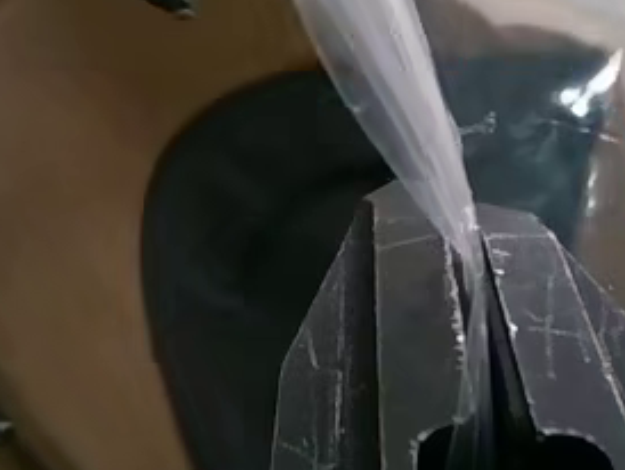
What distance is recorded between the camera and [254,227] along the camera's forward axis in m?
0.209

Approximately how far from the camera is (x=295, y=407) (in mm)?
68

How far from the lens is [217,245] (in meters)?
0.204

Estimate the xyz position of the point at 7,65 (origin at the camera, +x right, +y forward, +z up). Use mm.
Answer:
(-60, 181, 34)

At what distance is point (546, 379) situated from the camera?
0.067 meters

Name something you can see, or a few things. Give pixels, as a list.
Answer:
- cap (23,204)

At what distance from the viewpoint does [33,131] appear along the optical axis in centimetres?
18.1

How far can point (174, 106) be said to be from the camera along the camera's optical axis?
0.206 metres

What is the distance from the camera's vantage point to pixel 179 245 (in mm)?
199

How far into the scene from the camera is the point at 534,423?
0.210ft

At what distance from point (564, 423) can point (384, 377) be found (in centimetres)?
1.3

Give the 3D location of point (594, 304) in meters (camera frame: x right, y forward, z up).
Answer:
(0.023, 0.074, -0.006)
